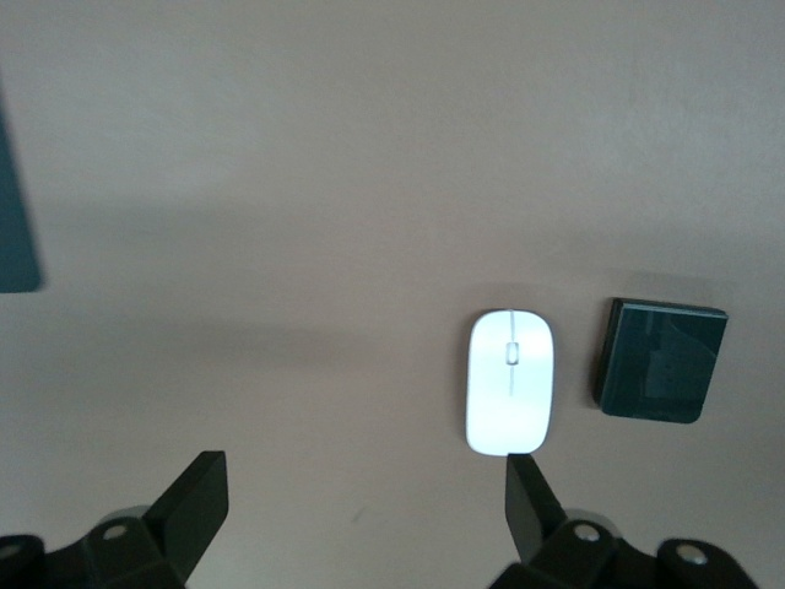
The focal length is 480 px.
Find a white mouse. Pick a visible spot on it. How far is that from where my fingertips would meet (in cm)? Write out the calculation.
Where the fingertips would meet: pixel (366, 479), depth ≈ 16.4 cm
White mouse: pixel (510, 346), depth ≈ 31.8 cm
Forward = object depth - fingertip depth = 31.8 - 16.4 = 15.4 cm
Right of the fingertips ≈ 8.7 cm
Down from the fingertips ≈ -3.1 cm
Straight-line distance = √(forward² + right² + down²) = √(15.4² + 8.7² + (-3.1)²) = 18.0 cm
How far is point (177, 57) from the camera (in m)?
0.31
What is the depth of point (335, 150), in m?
0.32
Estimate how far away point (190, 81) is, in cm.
31.0
